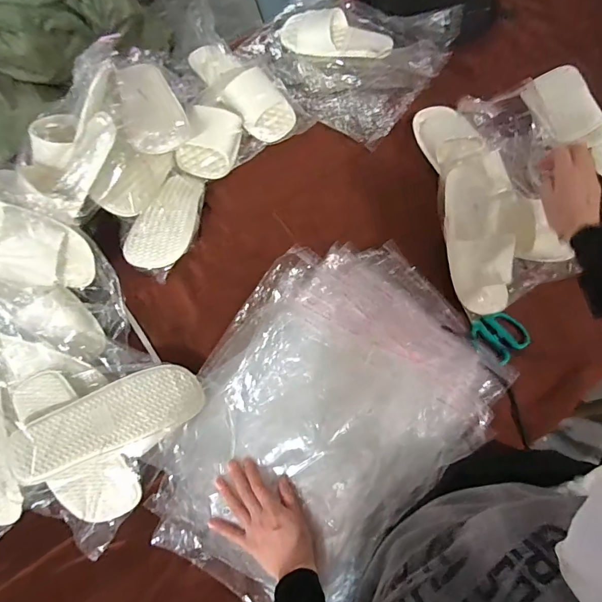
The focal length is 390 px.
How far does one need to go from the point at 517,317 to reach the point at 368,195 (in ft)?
1.084

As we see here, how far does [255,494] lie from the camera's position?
0.544 meters

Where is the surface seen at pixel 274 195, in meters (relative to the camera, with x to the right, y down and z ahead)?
(-0.044, -0.192, 0.761)

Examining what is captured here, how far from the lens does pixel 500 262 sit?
0.602 m

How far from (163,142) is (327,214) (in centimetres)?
28.2

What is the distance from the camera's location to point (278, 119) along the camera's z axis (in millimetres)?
812

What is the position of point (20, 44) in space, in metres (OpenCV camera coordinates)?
(-0.858, -0.789, 1.420)

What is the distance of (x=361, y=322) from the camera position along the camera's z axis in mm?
605

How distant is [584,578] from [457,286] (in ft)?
1.660

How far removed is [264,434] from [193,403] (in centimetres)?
11.3

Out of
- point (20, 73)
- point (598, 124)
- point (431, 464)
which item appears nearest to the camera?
point (431, 464)

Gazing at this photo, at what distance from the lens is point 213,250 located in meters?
0.747

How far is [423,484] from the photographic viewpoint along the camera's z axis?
1.650ft

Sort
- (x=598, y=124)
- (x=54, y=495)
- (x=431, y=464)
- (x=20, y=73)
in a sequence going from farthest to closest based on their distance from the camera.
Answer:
(x=20, y=73)
(x=598, y=124)
(x=54, y=495)
(x=431, y=464)

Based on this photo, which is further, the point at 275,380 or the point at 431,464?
the point at 275,380

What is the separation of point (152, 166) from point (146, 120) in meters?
0.073

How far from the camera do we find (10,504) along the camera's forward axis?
0.581 m

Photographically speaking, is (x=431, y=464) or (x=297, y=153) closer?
(x=431, y=464)

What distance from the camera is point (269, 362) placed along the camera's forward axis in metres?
0.597

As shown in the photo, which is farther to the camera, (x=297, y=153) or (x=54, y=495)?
(x=297, y=153)

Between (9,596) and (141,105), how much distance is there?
774 millimetres

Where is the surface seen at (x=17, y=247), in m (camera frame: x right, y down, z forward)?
(-0.374, -0.067, 0.586)

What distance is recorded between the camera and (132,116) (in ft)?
2.474
